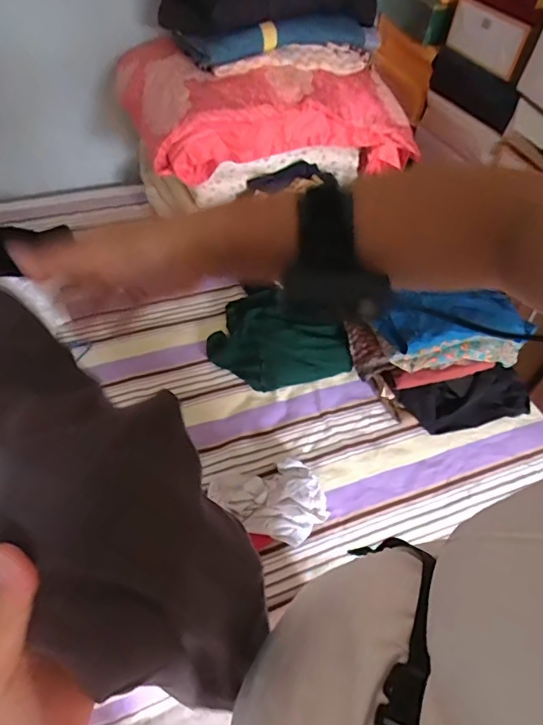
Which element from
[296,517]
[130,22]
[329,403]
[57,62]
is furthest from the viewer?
[57,62]

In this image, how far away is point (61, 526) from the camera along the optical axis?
24.1cm

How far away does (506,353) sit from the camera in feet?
3.54

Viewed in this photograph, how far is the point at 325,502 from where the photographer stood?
0.98m

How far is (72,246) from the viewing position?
151.5 centimetres

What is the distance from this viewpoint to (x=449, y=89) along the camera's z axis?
144.8 centimetres

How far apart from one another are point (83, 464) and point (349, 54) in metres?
1.37

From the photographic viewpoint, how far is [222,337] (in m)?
1.23

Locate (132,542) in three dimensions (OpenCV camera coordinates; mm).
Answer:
(-77, 99, 263)

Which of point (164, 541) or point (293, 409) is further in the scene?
point (293, 409)

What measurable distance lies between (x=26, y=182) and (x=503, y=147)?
190.2cm

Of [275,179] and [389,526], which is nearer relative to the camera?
[389,526]

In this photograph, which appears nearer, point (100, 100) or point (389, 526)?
point (389, 526)

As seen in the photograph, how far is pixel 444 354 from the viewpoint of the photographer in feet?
3.49

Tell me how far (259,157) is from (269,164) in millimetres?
32

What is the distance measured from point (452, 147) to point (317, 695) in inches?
55.63

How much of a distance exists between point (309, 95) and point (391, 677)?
1.25 metres

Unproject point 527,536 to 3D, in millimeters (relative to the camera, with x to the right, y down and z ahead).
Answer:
(125, 85, 234)

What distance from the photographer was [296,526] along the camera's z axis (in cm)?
95.7

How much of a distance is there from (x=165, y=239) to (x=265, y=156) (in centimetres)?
108.1

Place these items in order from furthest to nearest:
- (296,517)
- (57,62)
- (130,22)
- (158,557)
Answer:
(57,62) → (130,22) → (296,517) → (158,557)

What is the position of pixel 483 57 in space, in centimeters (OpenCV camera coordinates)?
(61.2, -87.9, 138.4)

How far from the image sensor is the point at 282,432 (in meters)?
1.10
